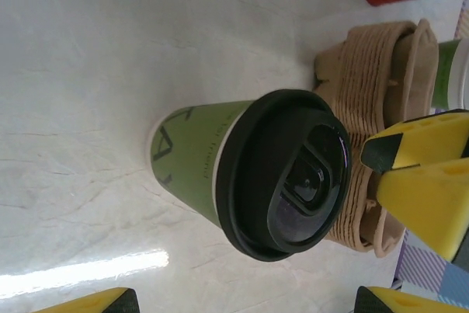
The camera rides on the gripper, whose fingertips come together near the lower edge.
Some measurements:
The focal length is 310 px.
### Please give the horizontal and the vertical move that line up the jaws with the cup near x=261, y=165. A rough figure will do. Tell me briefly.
0 inches right and 1 inch up, then it's aligned.

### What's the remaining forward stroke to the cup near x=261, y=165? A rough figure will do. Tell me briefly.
Approximately 2 inches.

